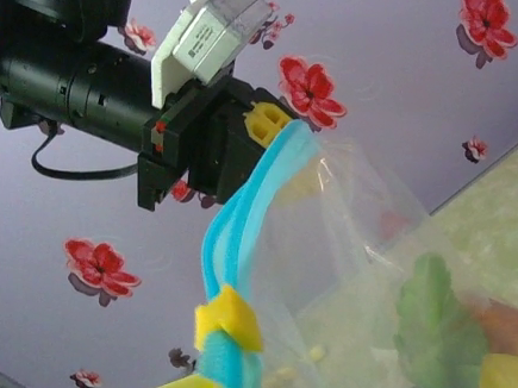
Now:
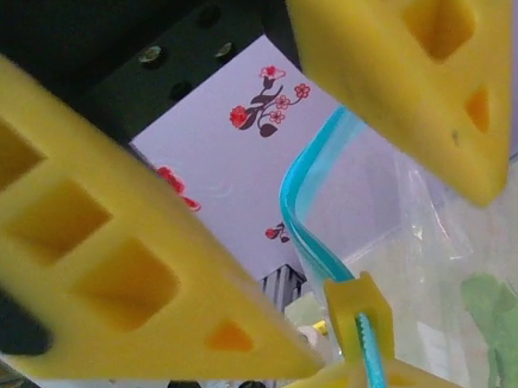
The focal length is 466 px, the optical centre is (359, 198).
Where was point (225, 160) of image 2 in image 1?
[166, 232]
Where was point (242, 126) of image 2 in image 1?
[182, 199]
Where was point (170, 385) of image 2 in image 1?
out of view
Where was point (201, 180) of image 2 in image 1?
[141, 254]
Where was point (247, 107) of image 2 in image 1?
hidden
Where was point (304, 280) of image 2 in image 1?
hidden
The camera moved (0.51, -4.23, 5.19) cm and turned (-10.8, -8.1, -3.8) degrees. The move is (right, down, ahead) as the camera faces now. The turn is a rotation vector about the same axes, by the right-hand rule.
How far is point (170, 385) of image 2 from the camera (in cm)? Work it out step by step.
Match in image 1: out of view, so can't triangulate
Estimated depth ≈ 41.8 cm
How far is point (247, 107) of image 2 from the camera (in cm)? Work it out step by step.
Match in image 1: hidden, so can't triangulate
Estimated depth ≈ 62.4 cm
